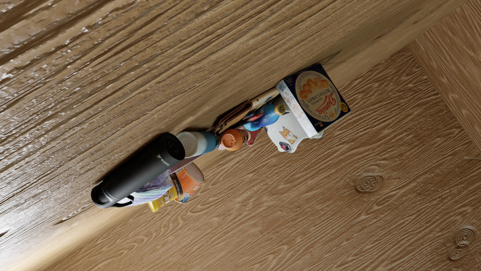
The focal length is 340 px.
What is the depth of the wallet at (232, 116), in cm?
98.2
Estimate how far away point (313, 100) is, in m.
0.985
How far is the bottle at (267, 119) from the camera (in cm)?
109.6
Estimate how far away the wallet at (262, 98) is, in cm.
101.8
